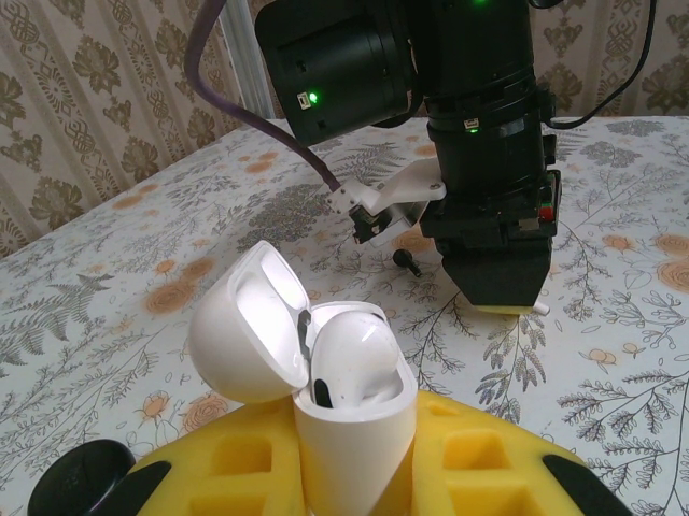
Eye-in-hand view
Estimate the distance between the camera and the lid located at (249, 334). Give it in millimetres. Answer: 61 millimetres
What's the camera depth reading for pixel (441, 209) (millimetres)? Answer: 232 millimetres
At what distance from the camera does the charging case located at (350, 413) appear (millimetres)? Answer: 63 millimetres
